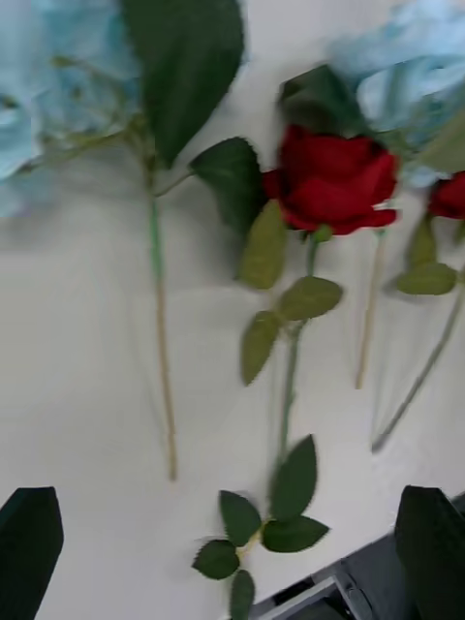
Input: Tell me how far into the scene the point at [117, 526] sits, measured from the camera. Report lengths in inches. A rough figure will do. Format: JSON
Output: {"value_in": 10}
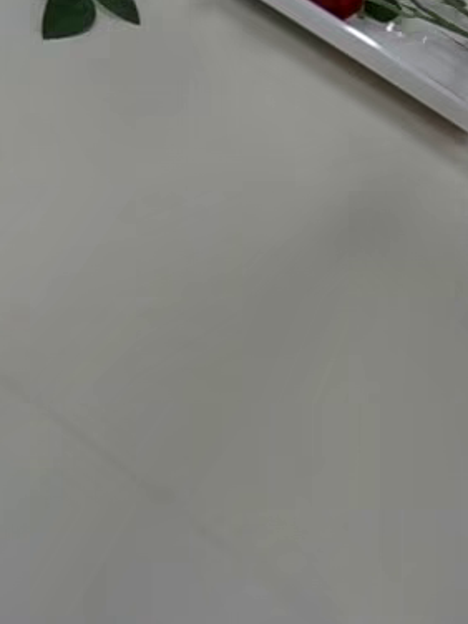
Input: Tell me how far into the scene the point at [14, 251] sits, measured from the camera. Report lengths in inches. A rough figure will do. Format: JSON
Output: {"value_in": 16}
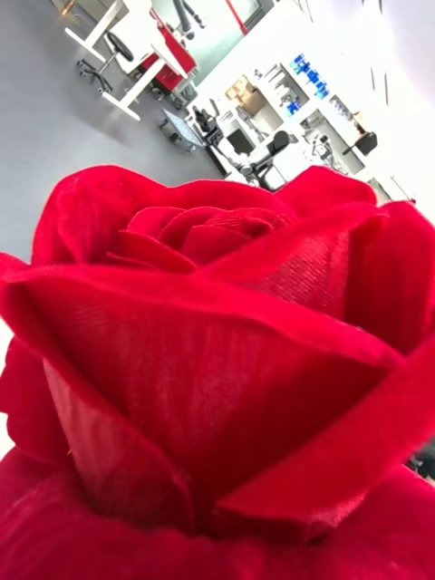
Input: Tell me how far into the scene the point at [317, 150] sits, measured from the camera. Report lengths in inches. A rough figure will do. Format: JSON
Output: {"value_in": 85}
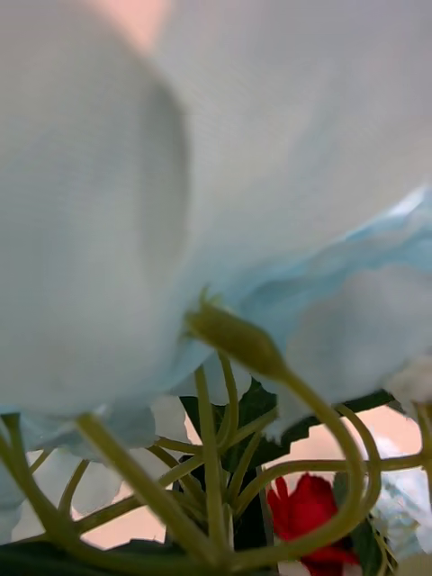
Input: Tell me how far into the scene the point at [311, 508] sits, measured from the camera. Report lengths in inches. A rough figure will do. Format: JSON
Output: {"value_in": 12}
